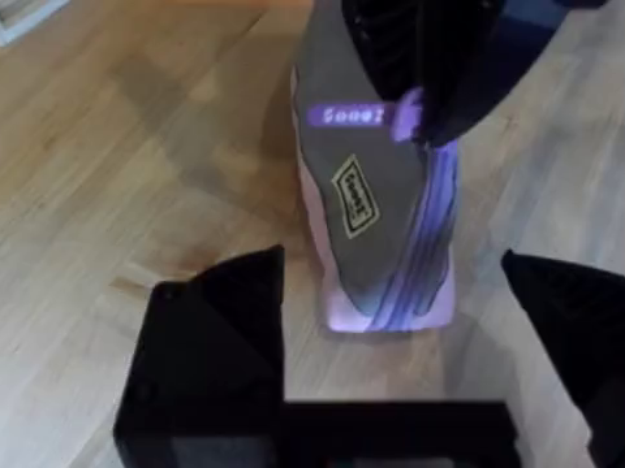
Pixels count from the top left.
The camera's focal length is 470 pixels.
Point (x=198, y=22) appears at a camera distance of 38.0 centimeters.
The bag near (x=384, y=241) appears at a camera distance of 22.5 centimeters.
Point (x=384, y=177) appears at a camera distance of 22.4 centimeters.
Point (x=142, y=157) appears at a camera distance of 32.1 centimeters.
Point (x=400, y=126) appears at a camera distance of 16.5 centimeters.
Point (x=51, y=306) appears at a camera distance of 27.0 centimeters.
